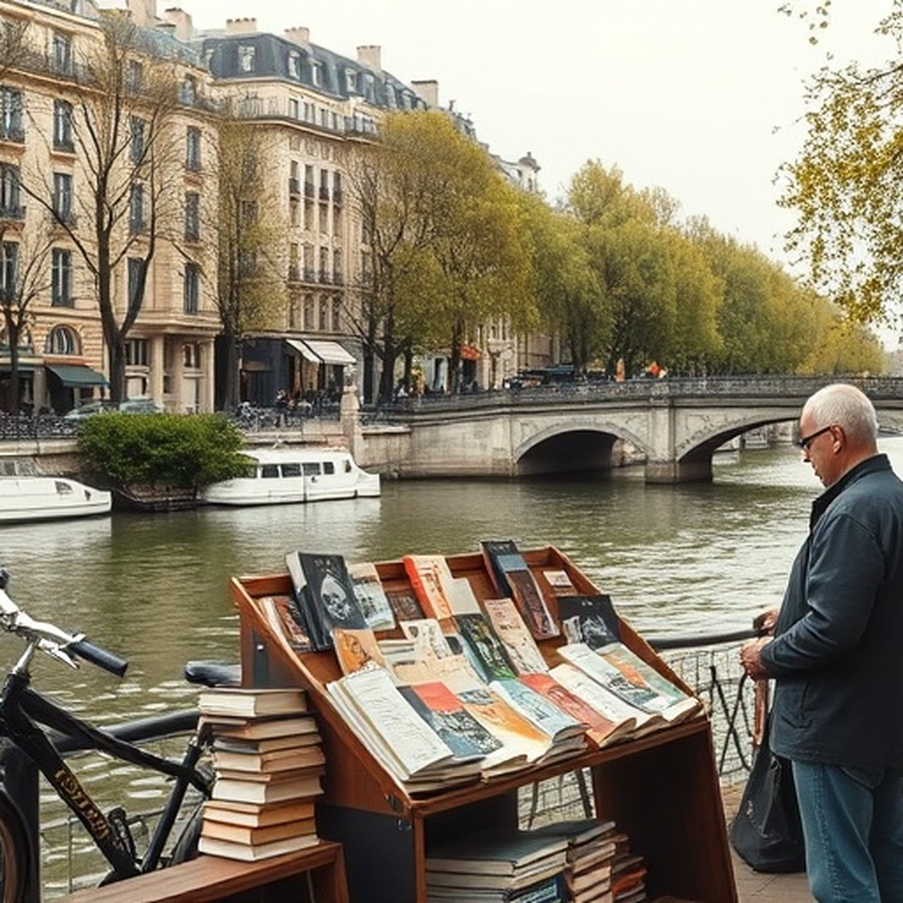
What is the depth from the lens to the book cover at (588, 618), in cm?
516.8
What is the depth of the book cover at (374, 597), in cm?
452.7
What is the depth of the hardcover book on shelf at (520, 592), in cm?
499.2
